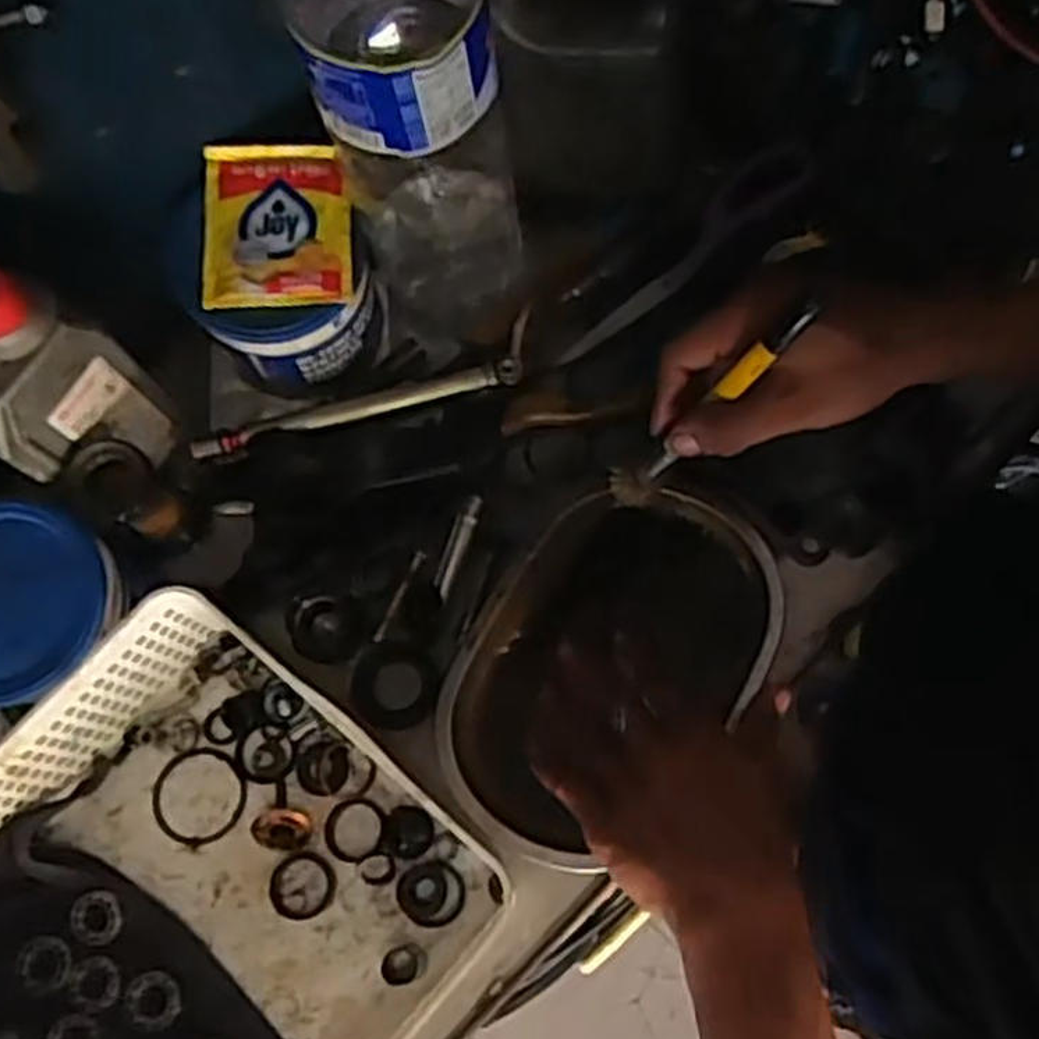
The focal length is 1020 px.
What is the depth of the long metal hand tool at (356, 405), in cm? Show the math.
Edge pixels: (192, 451), (517, 369)
Physical size across the view ≈ 20.1 cm
Size in the image = sqrt((517 - 192)^2 + (451 - 369)^2) = 335 px
Distance = focal length * physical size / size in the image = 1020 * 20.1 / 335 = 61.2 cm
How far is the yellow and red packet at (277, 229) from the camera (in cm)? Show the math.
Edge pixels: (277, 145), (277, 310)
Physical size across the view ≈ 9.1 cm
Size in the image = 310 - 145 = 165 px
Distance = focal length * physical size / size in the image = 1020 * 9.1 / 165 = 56.3 cm
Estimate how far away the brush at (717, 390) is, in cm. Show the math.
Edge pixels: (815, 302), (620, 498)
Physical size across the view ≈ 14.0 cm
Size in the image = sqrt((815 - 620)^2 + (498 - 302)^2) = 276 px
Distance = focal length * physical size / size in the image = 1020 * 14.0 / 276 = 51.7 cm
